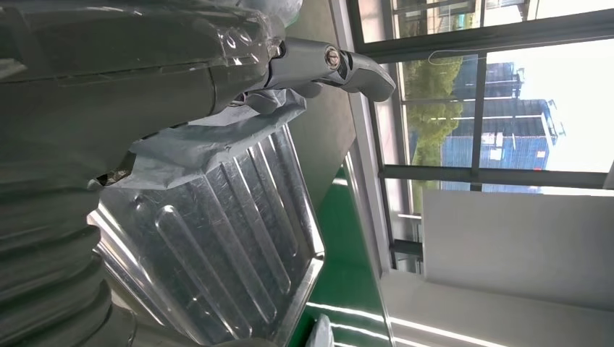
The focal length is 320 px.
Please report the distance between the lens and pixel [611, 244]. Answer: around 7.8 ft
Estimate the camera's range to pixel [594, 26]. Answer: around 6.2 ft
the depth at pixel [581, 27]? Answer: around 6.3 ft
